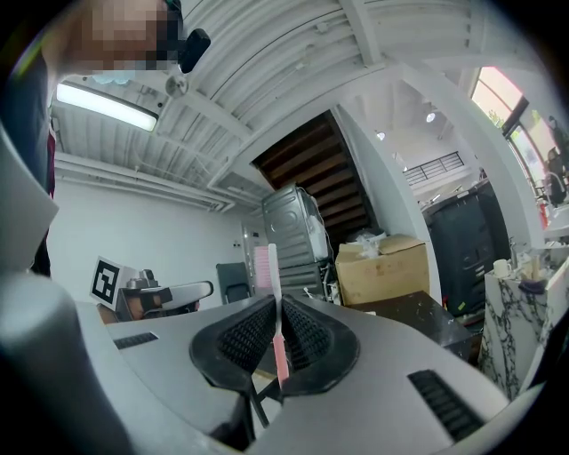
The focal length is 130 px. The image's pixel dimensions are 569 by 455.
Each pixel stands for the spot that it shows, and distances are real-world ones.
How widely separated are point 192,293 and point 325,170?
2.061m

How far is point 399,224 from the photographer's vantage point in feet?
3.349

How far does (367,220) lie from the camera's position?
2365mm

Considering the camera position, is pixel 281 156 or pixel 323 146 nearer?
pixel 323 146

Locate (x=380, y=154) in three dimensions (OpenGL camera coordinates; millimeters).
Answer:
(774, 590, -877)

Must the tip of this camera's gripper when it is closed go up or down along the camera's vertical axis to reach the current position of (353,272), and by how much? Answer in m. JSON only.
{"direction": "down", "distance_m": 0.219}

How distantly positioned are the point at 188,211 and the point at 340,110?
9.143 feet

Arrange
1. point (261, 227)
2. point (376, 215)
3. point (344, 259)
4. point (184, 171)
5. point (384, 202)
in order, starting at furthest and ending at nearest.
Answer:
point (261, 227), point (376, 215), point (184, 171), point (384, 202), point (344, 259)

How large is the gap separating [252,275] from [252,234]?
0.965 metres

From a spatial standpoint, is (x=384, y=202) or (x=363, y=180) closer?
(x=384, y=202)

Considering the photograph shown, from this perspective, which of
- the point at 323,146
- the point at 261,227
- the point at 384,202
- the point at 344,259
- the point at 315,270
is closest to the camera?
the point at 344,259

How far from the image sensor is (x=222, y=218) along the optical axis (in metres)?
2.718

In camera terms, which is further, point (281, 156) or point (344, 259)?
point (281, 156)

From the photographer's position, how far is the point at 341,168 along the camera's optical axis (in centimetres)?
186.5

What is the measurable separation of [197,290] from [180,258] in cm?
222.9

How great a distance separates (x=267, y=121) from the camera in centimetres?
131.9

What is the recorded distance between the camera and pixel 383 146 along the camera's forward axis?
2.823ft

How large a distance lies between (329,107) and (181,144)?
1801 millimetres

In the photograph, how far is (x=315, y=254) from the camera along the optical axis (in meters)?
1.177

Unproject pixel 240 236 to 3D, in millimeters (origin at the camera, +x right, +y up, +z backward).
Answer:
(-990, -224, -2937)

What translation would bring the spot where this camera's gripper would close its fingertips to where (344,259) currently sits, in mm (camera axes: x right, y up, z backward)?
(468, -202, -863)

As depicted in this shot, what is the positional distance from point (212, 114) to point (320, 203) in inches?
78.98

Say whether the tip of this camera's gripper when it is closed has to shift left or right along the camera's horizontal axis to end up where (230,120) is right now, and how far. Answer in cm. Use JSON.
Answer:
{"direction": "left", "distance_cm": 58.7}

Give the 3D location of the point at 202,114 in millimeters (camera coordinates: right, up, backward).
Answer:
(-843, 1157, -1007)

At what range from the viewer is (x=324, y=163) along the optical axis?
1.847m

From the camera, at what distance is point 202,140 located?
143.4 cm

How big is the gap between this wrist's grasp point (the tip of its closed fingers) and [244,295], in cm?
261.2
